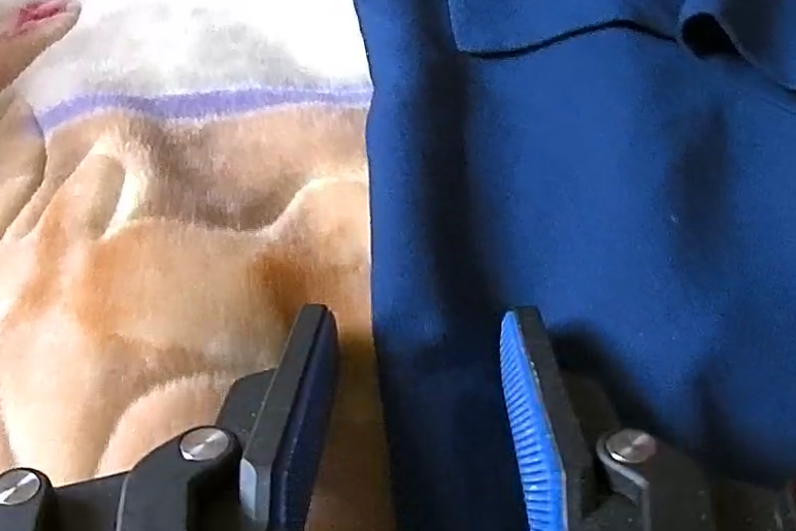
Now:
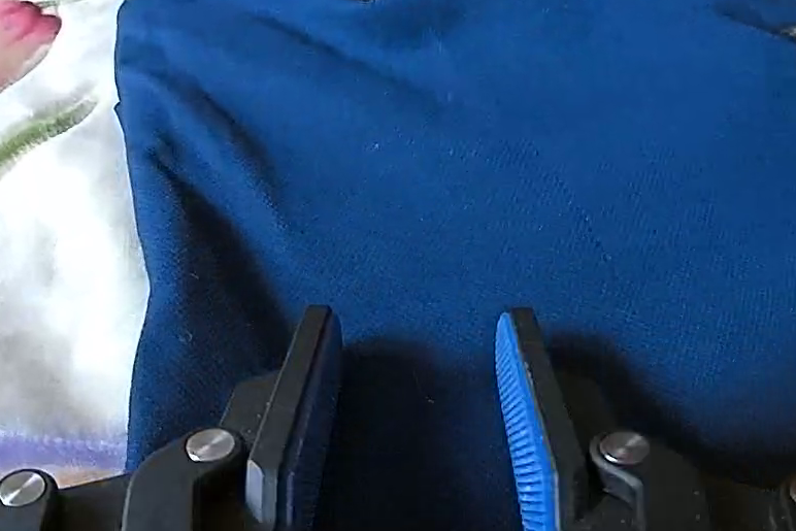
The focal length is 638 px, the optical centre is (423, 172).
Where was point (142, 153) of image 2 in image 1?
out of view
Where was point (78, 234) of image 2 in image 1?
out of view
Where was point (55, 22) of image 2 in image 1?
out of view
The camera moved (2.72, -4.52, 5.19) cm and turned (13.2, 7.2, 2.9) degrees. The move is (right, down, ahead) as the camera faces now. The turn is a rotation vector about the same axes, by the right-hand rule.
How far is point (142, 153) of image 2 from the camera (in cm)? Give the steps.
Match in image 1: out of view, so can't triangulate
Depth ≈ 16.9 cm
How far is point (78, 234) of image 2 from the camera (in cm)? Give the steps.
Match in image 1: out of view, so can't triangulate
Depth ≈ 18.2 cm
